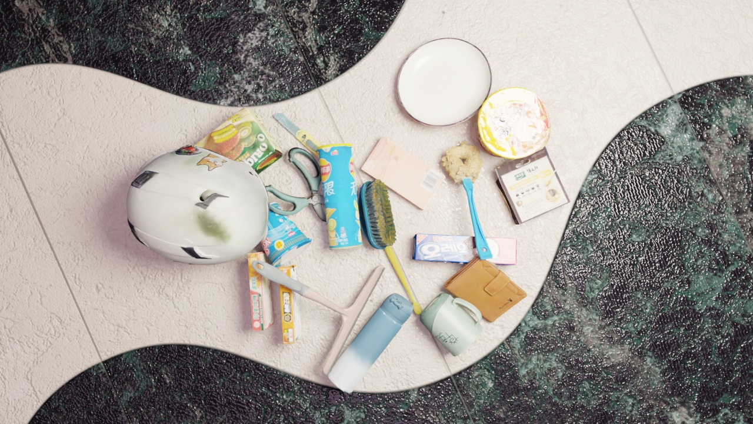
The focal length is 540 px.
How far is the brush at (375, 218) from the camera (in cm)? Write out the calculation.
Edge pixels: (368, 181), (382, 249)
True size across the line of sight: about 14.3 cm
Size in pixels = sqrt((382 - 368)^2 + (249 - 181)^2) = 69 px
Distance from the camera = focal length * true size / size in pixels = 540 * 14.3 / 69 = 111.9 cm
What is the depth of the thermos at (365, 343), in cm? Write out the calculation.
Edge pixels: (404, 298), (336, 386)
True size across the line of sight: about 22.8 cm
Size in pixels = sqrt((404 - 336)^2 + (386 - 298)^2) = 111 px
Distance from the camera = focal length * true size / size in pixels = 540 * 22.8 / 111 = 110.9 cm
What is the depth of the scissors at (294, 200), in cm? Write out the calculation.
Edge pixels: (295, 147), (295, 213)
True size across the line of sight: about 13.7 cm
Size in pixels = 213 - 147 = 66 px
Distance from the camera = focal length * true size / size in pixels = 540 * 13.7 / 66 = 112.1 cm
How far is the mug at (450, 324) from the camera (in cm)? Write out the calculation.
Edge pixels: (433, 299), (474, 341)
True size across the line of sight: about 11.8 cm
Size in pixels = sqrt((474 - 433)^2 + (341 - 299)^2) = 59 px
Distance from the camera = focal length * true size / size in pixels = 540 * 11.8 / 59 = 108.0 cm
